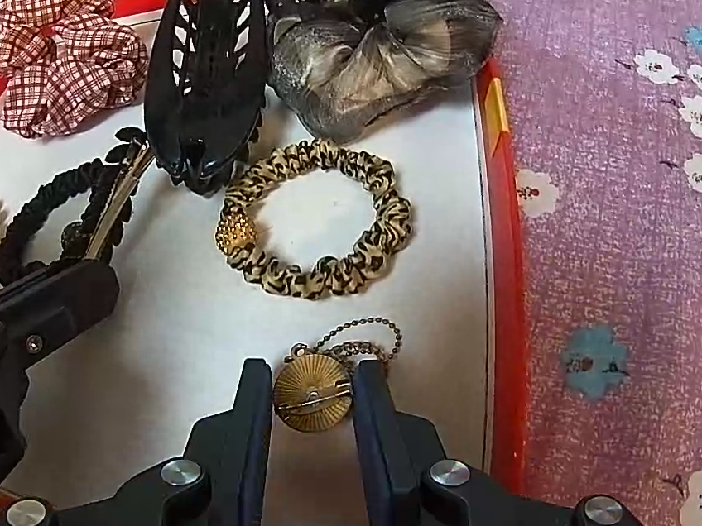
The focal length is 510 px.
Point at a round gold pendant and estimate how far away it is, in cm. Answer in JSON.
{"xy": [313, 387], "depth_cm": 12.4}
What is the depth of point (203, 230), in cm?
16.8
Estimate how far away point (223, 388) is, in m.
0.137
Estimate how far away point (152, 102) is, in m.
0.165
